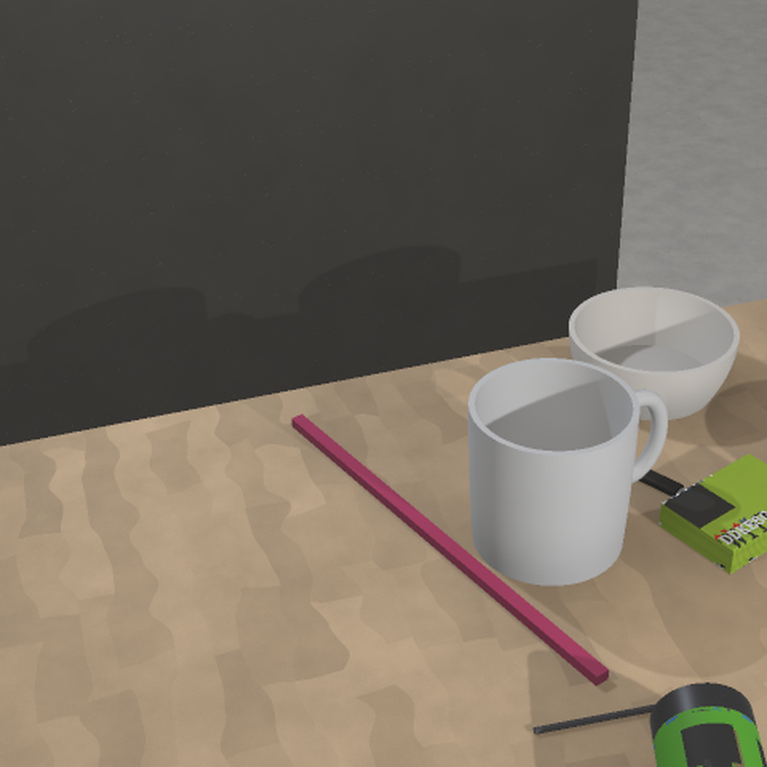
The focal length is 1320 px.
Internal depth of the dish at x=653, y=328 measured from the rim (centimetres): 4.0
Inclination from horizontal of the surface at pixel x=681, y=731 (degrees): 38
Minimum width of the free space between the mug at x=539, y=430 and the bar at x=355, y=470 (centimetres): 0.7
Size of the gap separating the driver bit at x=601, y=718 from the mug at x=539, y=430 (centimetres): 9.8
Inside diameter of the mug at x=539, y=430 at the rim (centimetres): 8.9
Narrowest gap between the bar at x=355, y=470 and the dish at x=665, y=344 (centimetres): 16.2
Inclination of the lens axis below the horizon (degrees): 34
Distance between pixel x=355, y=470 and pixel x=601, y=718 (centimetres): 24.3
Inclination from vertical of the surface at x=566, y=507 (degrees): 1
